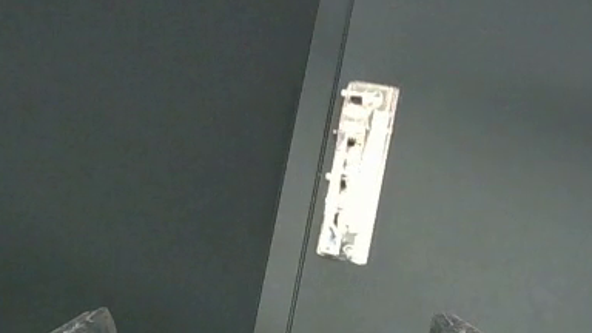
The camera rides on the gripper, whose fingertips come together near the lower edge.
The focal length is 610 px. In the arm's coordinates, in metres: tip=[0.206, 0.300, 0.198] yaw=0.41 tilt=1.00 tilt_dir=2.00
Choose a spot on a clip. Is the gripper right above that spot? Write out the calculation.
Clip: pixel (353, 170)
Spot straight below the gripper: (296, 330)
Gap right in the image ≈ 0.032 m
Gap up in the image ≈ 0.087 m
Image right, in the arm's axes = (cos(yaw), sin(yaw)) = (cos(0.41), sin(0.41)) = (0.917, 0.399)
Image up, in the arm's axes = (-sin(yaw), cos(yaw)) = (-0.399, 0.917)
Move = gap right × image right + gap up × image up = 0.032 × (0.917, 0.399) + 0.087 × (-0.399, 0.917) = (-0.005, 0.093) m
Target = tip + move = (0.206, 0.300) + (-0.005, 0.093) = (0.201, 0.393) m
Length of the move = √((-0.005)² + 0.093²) = 0.093 m
Lined up (within 0.02 m)? 0.093 ≥ 0.02, so no
